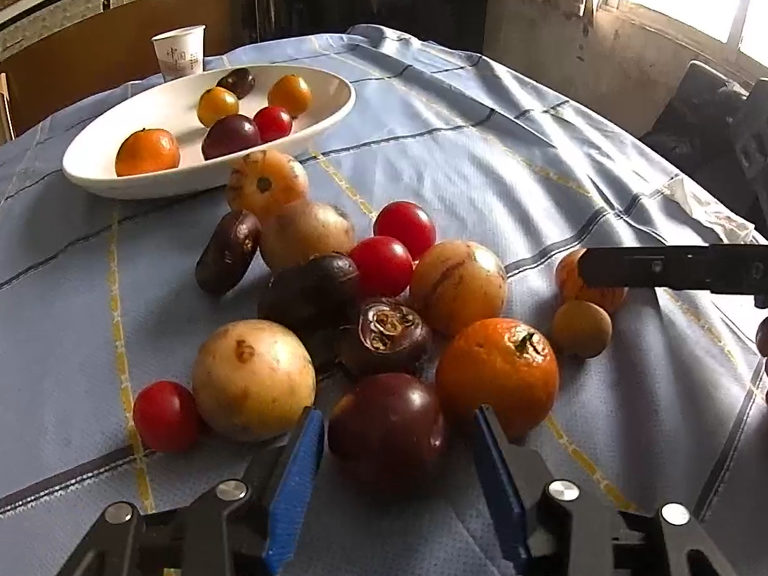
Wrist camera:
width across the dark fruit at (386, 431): 3.6 cm
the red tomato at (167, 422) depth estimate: 11.8 cm
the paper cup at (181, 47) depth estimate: 34.0 cm
